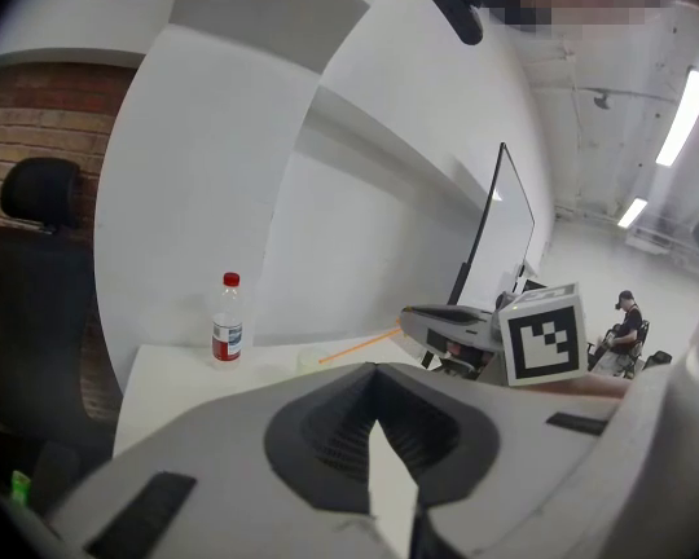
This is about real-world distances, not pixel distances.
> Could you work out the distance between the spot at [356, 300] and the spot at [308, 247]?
33.6 centimetres
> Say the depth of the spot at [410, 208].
84.0 centimetres
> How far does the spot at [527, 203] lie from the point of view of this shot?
99.3 centimetres
